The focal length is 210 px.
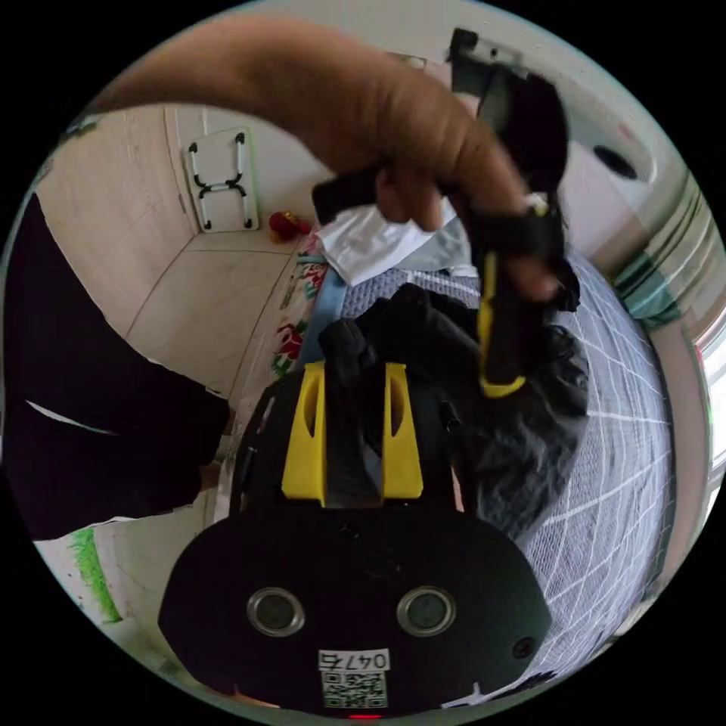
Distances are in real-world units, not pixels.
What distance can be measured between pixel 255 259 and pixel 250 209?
0.413m

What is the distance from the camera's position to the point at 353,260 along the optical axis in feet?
0.944

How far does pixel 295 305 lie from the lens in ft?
0.910

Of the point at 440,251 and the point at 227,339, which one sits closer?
the point at 440,251

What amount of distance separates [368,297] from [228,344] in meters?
0.845

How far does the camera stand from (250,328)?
89.9 cm

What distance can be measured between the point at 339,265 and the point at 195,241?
1667 millimetres

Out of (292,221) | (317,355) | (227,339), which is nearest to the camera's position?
(317,355)

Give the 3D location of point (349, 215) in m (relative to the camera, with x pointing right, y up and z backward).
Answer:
(-0.024, 0.260, -0.311)

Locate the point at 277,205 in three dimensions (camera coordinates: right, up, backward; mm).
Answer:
(-549, 1028, -1052)

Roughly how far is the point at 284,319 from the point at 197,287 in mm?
1164

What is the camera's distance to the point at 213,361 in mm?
814

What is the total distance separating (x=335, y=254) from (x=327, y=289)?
66mm

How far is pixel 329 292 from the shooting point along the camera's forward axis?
27.8cm

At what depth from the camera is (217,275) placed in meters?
0.998

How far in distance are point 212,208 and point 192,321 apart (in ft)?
2.918

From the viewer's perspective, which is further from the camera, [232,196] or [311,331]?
[232,196]

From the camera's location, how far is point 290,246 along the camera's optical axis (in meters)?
1.145

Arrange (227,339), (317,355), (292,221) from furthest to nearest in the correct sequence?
(292,221)
(227,339)
(317,355)

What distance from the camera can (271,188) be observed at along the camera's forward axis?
3.092 ft

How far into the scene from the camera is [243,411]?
229mm

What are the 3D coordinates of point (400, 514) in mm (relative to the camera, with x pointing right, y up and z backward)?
(10, -40, -49)

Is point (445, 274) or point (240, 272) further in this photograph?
point (240, 272)
